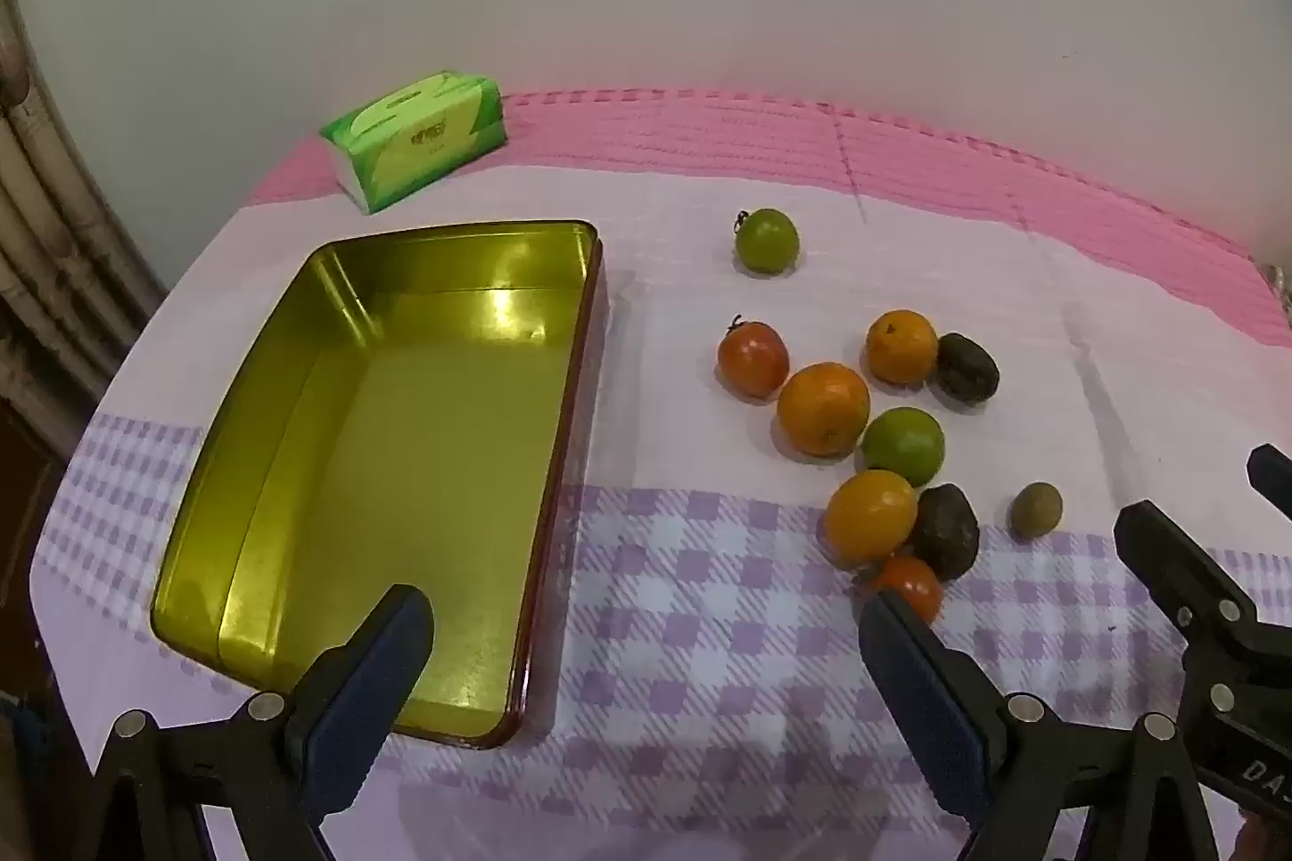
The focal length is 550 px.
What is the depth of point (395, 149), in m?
0.334
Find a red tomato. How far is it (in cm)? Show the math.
Pixel: (752, 359)
Opposite edges: (733, 390), (773, 329)
Size in pixels = sqrt((773 - 733)^2 + (390 - 329)^2) = 73 px
Actual size ≈ 3.3 cm
Distance from the camera = focal length * actual size / size in pixels = 550 * 3.3 / 73 = 24.9 cm
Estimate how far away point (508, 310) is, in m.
0.286
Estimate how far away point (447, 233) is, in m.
0.264
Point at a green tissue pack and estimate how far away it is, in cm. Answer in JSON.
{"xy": [410, 138], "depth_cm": 33.7}
